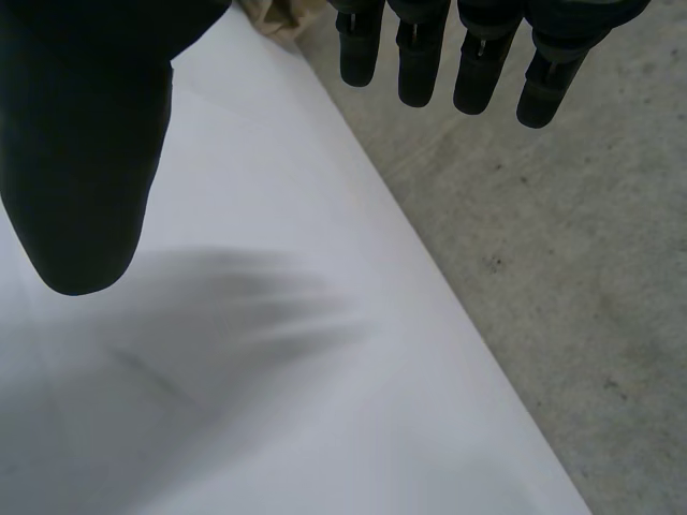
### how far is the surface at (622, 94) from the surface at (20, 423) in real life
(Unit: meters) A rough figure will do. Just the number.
0.65

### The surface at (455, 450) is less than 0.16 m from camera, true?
No.

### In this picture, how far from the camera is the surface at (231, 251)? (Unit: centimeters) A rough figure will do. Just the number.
26

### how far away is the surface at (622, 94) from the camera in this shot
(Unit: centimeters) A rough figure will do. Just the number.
52

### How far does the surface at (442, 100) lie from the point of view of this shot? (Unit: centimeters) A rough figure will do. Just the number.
64

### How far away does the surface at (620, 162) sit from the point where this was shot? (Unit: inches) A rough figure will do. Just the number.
21

